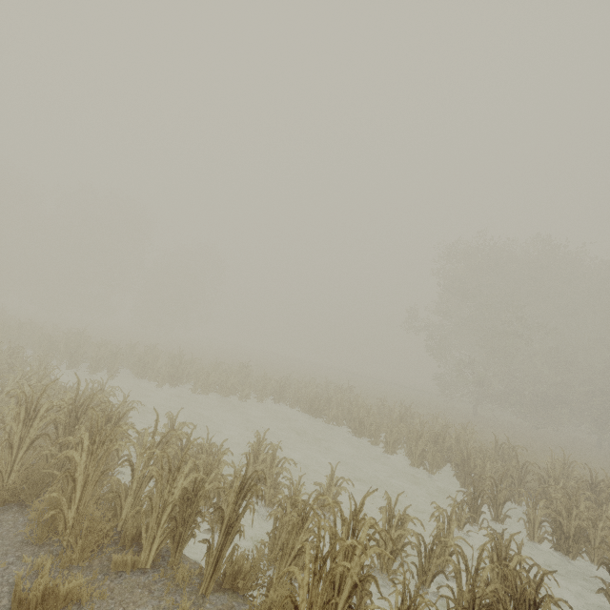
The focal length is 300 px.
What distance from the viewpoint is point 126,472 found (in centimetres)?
850

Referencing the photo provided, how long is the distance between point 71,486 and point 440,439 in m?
13.0

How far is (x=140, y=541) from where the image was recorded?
5.01 m

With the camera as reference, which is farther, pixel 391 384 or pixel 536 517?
pixel 391 384

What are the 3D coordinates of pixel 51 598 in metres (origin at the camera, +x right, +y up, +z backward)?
(-3.02, -3.50, -3.64)

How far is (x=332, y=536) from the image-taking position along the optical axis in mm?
4035

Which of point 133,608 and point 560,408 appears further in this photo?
point 560,408

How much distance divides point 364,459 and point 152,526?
10745 millimetres

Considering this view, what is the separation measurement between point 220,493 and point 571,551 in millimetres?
9140

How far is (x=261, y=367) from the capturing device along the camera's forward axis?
3334 cm

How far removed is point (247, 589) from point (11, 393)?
8231mm

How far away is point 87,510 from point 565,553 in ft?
36.5

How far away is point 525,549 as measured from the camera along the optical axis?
27.7 feet

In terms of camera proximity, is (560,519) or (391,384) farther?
(391,384)

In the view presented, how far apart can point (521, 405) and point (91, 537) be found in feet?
96.8

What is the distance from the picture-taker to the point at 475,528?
28.3 ft

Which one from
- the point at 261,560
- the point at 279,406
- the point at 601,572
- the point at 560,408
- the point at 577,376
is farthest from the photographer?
the point at 577,376

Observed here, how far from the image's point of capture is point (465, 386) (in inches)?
1239

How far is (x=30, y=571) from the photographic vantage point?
4.01 metres

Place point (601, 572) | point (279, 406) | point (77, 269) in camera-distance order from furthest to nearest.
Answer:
point (77, 269) → point (279, 406) → point (601, 572)
